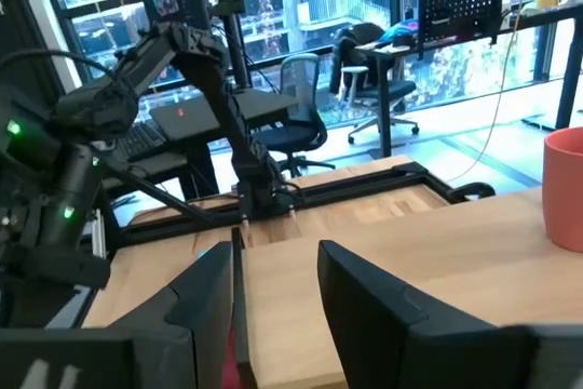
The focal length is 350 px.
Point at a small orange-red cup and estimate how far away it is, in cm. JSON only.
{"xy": [565, 142], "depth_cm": 33.5}
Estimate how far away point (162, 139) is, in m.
1.290
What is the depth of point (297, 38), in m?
3.885
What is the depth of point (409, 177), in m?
0.816
